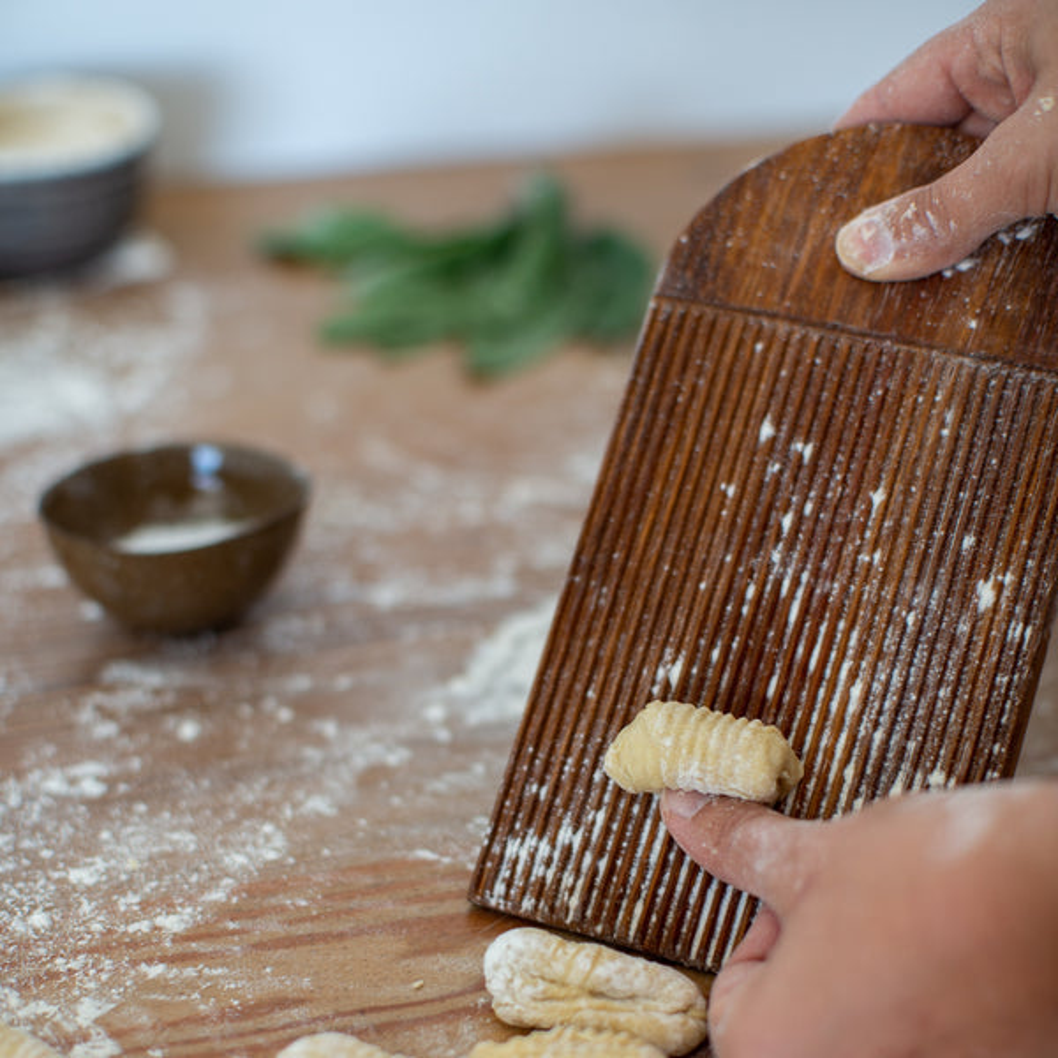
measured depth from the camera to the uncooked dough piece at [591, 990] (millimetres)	405
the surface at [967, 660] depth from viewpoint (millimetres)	420
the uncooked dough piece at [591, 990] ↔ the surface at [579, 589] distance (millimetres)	88
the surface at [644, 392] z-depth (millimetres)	450
